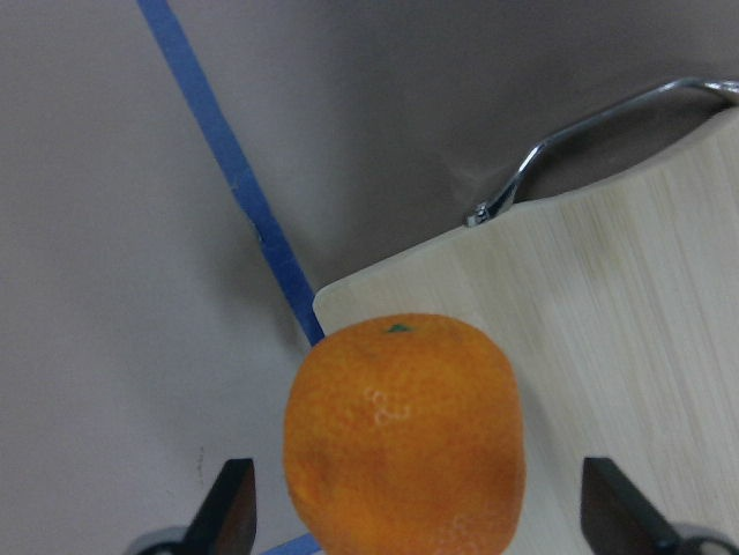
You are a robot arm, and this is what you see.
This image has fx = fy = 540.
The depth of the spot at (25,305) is 205 mm.
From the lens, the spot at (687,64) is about 190 mm away.
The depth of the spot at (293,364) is 211 mm.
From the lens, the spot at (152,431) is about 217 mm away.
